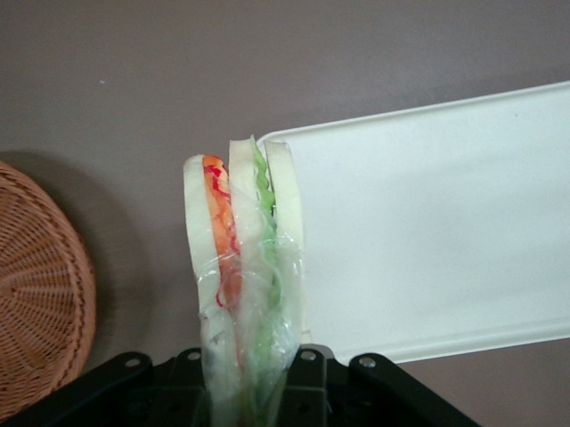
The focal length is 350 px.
Guess how far the sandwich at pixel (x=242, y=268) is from the lens.
a: 4.8 inches
b: 2.4 inches

a

For my depth test, please say which of the tray at pixel (x=427, y=223) and the surface at (x=294, y=188) is the farther object.
a: the surface at (x=294, y=188)
b: the tray at pixel (x=427, y=223)

b

How far does the camera sit from the surface at (x=143, y=40)?
a: 13.9 inches
b: 7.0 inches

a

Which is nearest the camera out of the surface at (x=48, y=202) and the basket at pixel (x=40, y=294)?
a: the surface at (x=48, y=202)
b: the basket at pixel (x=40, y=294)

a

How much distance separates the camera from the surface at (x=441, y=69)?
a: 13.8 inches
b: 26.2 inches

a

depth from camera for the surface at (x=62, y=36)
a: 14.0 inches
b: 29.1 inches

a

